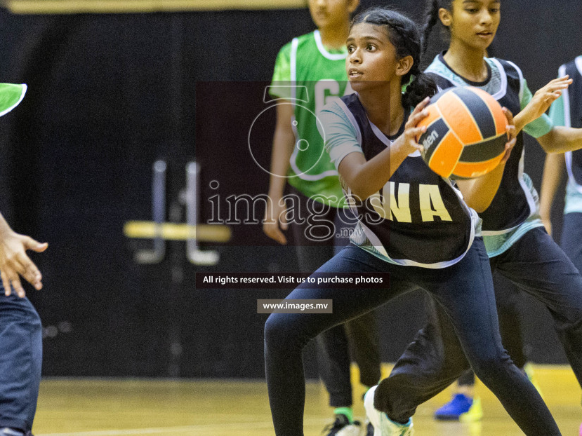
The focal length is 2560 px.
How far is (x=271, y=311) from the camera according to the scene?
29.1 ft

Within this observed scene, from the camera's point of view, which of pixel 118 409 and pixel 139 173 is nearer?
pixel 118 409

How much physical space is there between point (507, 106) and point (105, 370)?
35.8 feet

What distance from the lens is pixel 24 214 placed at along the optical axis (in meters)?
18.7

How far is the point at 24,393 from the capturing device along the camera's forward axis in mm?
6231

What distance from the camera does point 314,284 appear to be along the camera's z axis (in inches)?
280

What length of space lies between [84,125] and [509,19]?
3392 mm

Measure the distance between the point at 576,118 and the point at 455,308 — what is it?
14.7ft

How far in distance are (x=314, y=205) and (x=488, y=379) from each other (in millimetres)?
4314

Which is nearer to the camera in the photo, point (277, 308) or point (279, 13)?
point (277, 308)

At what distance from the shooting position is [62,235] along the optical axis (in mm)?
18722

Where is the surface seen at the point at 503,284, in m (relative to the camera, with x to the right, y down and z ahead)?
(1.00, 0.31, 11.98)

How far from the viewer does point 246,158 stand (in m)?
18.5

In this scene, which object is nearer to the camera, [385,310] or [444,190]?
[444,190]

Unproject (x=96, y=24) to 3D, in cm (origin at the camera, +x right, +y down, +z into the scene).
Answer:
(-141, -140, 1847)

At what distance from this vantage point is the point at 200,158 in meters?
18.4

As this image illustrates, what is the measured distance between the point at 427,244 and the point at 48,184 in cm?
1181

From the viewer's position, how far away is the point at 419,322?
1719 cm

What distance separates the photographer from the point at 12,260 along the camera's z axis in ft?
19.9

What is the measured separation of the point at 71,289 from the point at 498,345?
467 inches

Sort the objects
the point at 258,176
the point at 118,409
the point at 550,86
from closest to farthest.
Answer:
the point at 550,86 < the point at 118,409 < the point at 258,176

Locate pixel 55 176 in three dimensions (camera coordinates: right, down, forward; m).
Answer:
(-1.72, -0.31, 18.70)

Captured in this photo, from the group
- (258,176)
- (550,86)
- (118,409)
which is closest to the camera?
(550,86)
